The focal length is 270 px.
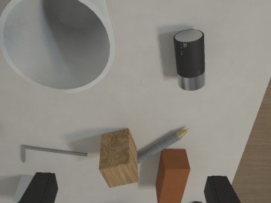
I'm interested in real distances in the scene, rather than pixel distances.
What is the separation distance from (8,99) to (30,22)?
0.125 meters

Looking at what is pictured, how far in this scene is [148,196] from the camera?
39.8 cm

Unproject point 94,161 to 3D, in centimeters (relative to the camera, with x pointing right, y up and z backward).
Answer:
(-5.3, -7.7, -34.9)

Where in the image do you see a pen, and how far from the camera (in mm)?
(161, 145), 322 mm

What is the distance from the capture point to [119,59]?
0.854 ft

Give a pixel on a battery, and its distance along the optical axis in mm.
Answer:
(190, 59), 234 mm

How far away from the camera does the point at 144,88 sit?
0.282m

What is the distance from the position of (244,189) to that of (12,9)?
5.997 feet

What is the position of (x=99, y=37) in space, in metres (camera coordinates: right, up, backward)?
(-0.027, 0.048, -0.205)

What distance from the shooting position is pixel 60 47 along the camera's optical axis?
21.0 cm

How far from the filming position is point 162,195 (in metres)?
0.341

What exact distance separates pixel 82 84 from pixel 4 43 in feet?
0.171

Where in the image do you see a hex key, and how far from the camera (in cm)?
(49,150), 32.8 cm

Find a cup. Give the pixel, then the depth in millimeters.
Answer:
[59,34], 219 millimeters

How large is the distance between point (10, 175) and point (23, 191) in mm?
35

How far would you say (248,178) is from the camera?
164.1 centimetres

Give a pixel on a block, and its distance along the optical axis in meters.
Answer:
(118, 158), 0.282 meters

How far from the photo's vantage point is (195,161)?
0.355m

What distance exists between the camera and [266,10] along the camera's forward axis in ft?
0.776
